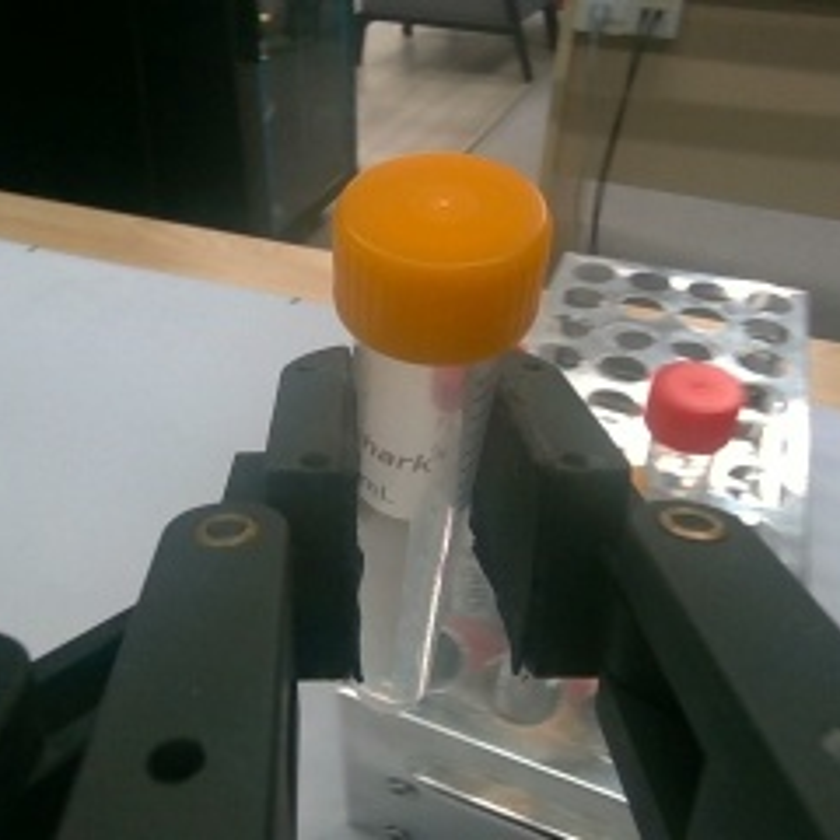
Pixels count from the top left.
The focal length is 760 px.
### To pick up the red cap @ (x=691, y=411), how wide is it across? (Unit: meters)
0.018 metres

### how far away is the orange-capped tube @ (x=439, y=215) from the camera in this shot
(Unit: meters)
0.063 metres

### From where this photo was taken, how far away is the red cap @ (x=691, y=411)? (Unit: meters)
0.161 metres

